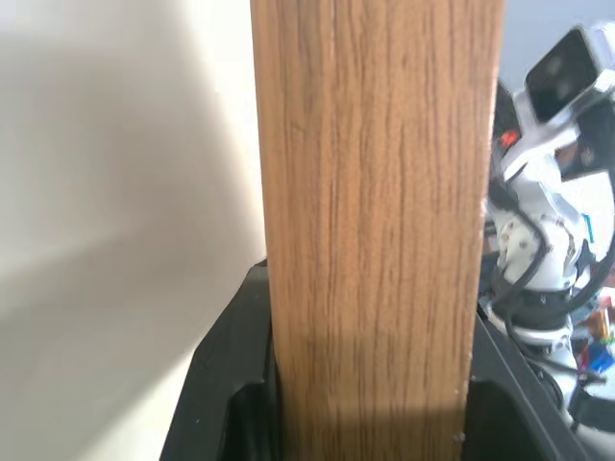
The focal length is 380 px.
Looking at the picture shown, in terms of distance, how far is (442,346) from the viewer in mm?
54

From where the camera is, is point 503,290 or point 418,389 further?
point 503,290

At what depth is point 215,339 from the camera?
0.062m

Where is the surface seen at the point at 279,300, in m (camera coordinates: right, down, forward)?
(-0.004, 0.010, 0.055)

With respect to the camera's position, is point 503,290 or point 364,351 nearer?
point 364,351

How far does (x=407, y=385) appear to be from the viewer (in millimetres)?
55

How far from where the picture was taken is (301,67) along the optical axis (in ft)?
0.159

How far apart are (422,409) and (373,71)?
4.8cm

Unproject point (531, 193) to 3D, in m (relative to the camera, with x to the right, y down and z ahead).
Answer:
(0.153, -0.026, 0.257)

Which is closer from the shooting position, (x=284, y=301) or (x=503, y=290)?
(x=284, y=301)

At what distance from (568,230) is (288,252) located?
27.6 centimetres

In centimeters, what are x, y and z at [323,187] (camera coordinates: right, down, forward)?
(0.2, -0.6, 5.1)

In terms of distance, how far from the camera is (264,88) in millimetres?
51

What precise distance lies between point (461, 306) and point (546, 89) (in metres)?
0.210

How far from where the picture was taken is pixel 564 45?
0.202 metres

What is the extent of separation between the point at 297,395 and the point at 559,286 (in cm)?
28.8

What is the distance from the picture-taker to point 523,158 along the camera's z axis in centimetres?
23.9

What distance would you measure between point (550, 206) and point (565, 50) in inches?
3.94

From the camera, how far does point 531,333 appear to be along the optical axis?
294 millimetres

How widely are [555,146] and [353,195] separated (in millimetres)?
235

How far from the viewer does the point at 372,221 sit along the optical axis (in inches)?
2.01
